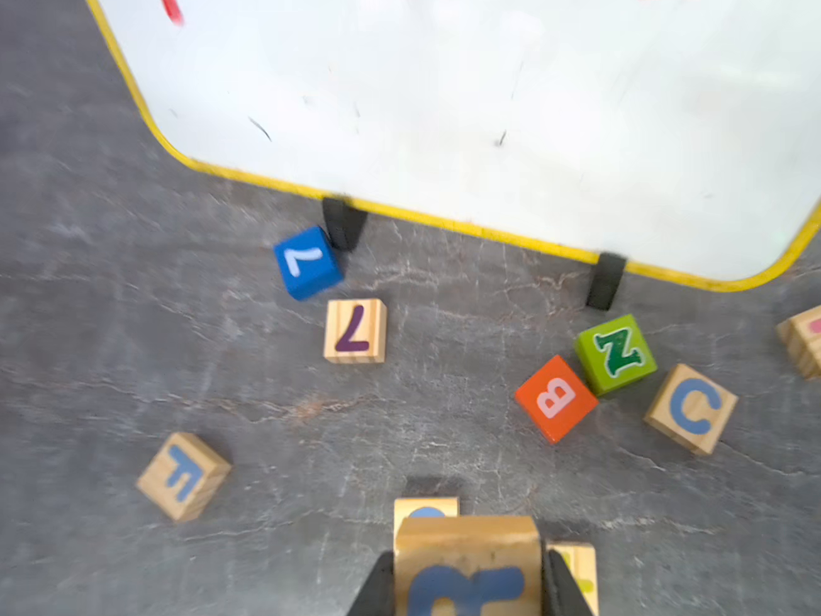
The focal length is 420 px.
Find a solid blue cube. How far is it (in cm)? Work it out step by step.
Location: (310, 270)
Endpoints: (282, 275), (332, 252)
Span in the image = sqrt((332 - 282)^2 + (275 - 252)^2) = 55 px
True span ≈ 2.9 cm
Distance = focal length * true span / span in the image = 420 * 2.9 / 55 = 22.1 cm
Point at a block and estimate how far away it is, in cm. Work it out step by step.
Location: (469, 561)
Endpoints: (396, 607), (541, 608)
Span in the image = sqrt((541 - 396)^2 + (608 - 607)^2) = 145 px
True span ≈ 2.8 cm
Distance = focal length * true span / span in the image = 420 * 2.8 / 145 = 8.1 cm
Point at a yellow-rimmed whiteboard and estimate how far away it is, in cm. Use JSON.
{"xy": [654, 116], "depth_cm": 16.5}
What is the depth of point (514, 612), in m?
0.082
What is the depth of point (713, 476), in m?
0.200
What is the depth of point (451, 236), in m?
0.246
